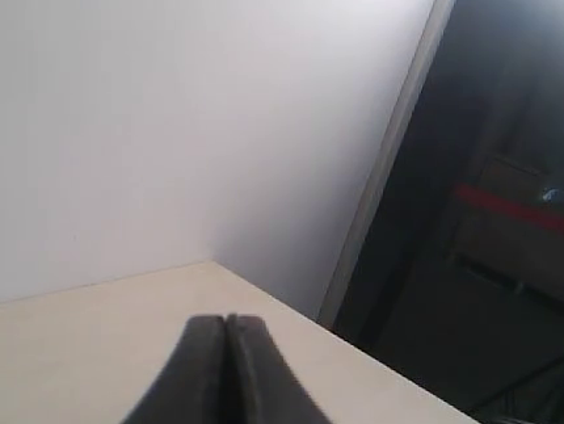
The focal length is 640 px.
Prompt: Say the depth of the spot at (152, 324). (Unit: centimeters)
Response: About 84.0 cm.

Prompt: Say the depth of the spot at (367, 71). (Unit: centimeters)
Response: About 122.8 cm.

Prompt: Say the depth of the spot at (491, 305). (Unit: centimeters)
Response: About 209.8 cm.

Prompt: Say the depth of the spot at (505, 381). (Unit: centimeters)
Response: About 212.2 cm.

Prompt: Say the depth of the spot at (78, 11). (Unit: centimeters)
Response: About 66.5 cm.

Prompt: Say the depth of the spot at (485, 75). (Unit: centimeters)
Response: About 171.9 cm.

